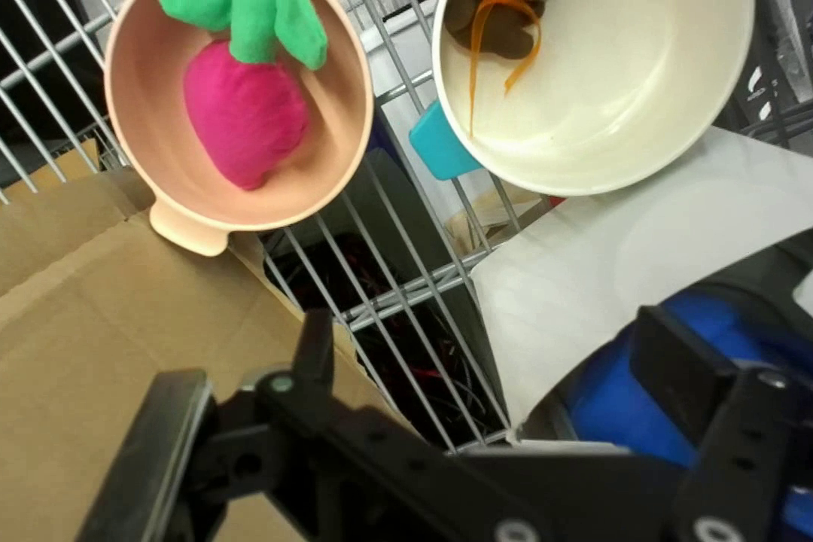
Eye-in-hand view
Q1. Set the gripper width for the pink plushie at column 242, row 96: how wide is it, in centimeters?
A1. about 6 centimeters

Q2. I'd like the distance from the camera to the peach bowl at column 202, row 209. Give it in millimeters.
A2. about 266 millimeters

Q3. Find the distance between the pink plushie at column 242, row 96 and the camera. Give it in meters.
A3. about 0.24 meters

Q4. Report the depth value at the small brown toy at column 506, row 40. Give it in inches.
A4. about 10 inches

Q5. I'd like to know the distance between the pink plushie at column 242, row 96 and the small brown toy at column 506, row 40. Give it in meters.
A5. about 0.12 meters

